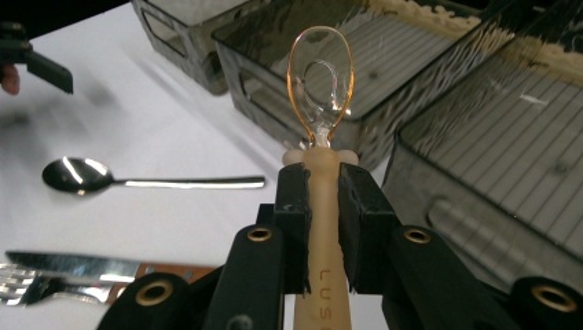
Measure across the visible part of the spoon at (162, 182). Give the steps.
True span ≈ 15.8 cm
Endpoints: (43, 173), (235, 188)
Span in the image = √((235 − 43)² + (188 − 173)²) = 193 px
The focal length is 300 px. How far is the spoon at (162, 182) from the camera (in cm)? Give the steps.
Depth = focal length × true span / span in the image = 300 × 15.8 / 193 = 24.6 cm
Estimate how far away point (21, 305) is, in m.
0.197
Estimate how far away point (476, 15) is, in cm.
31.6
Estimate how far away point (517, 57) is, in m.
0.253
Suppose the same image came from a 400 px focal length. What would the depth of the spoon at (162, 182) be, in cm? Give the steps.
Depth = focal length × true span / span in the image = 400 × 15.8 / 193 = 32.7 cm
